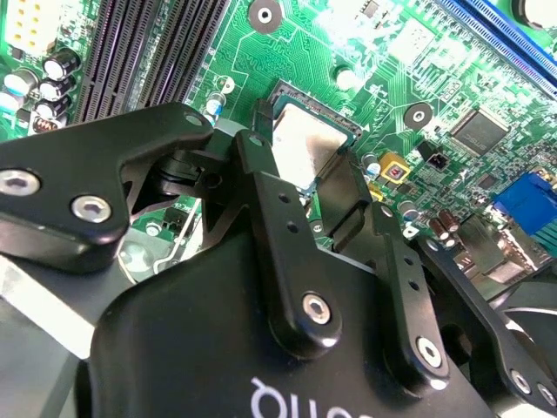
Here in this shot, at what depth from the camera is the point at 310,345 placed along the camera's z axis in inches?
2.44

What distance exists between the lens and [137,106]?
0.136 m

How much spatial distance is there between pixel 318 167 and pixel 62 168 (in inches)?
4.20

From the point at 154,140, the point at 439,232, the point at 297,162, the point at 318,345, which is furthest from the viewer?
the point at 439,232

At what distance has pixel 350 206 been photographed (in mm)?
130

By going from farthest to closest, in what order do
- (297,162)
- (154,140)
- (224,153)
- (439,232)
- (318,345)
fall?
(439,232), (297,162), (224,153), (154,140), (318,345)

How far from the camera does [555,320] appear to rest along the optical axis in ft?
0.427

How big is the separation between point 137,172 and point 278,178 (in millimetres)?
38

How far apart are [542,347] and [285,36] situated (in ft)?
0.501

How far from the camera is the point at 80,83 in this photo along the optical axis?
0.135 meters

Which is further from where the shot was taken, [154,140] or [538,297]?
[538,297]

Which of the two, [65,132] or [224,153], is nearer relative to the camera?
[65,132]

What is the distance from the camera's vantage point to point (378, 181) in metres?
0.167

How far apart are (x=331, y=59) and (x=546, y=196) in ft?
0.389

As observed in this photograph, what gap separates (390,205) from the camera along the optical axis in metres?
0.178

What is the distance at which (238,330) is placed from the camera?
0.063 m

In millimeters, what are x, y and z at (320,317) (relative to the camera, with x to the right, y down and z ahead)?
(8, 21, 66)

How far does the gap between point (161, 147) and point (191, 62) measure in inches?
1.94

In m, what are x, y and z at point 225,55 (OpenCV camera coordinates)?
(-0.019, -0.057, 0.129)

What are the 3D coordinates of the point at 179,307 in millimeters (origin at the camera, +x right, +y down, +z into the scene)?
(-17, 18, 61)

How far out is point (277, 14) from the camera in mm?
120

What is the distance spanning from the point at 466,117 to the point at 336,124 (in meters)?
0.057
